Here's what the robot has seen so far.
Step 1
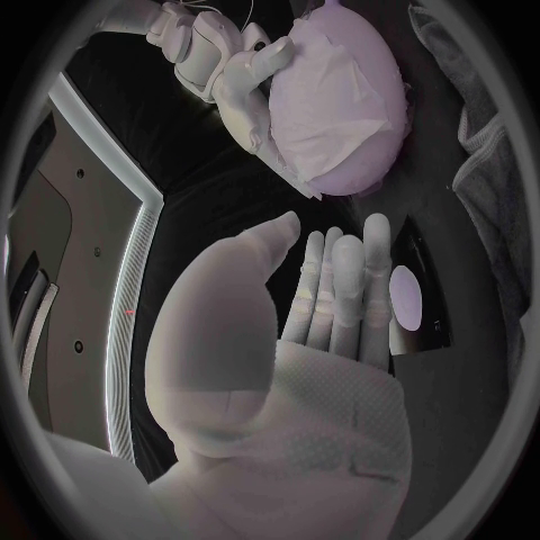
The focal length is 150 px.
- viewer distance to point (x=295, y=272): 0.592 m
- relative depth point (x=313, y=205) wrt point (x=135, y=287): -0.221 m
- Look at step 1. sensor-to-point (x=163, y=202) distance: 1.217 m
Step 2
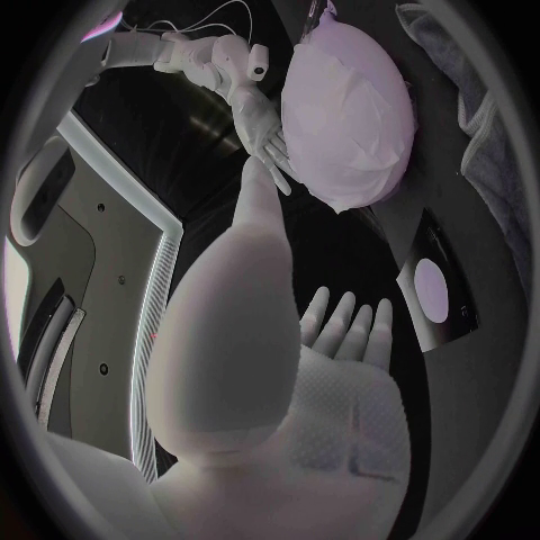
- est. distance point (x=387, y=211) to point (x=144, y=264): 1.509 m
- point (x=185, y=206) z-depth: 1.285 m
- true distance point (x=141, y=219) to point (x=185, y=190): 0.464 m
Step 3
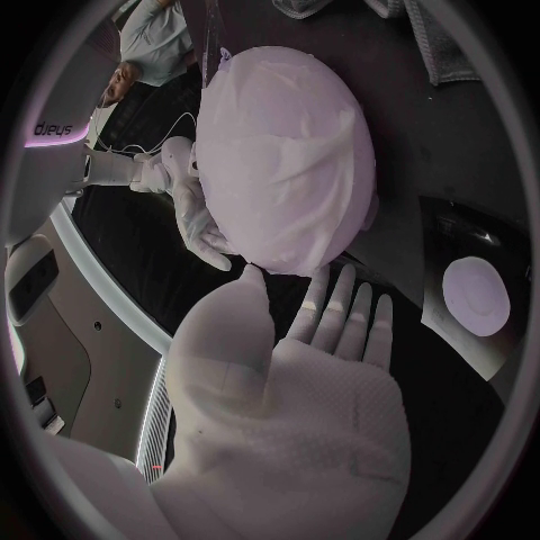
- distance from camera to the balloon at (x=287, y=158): 0.071 m
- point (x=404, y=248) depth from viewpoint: 0.151 m
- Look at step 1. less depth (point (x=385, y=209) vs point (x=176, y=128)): point (x=385, y=209)
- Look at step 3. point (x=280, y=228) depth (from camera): 0.095 m
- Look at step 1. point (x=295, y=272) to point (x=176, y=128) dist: 1.172 m
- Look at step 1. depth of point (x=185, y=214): 1.008 m
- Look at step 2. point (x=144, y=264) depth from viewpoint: 1.013 m
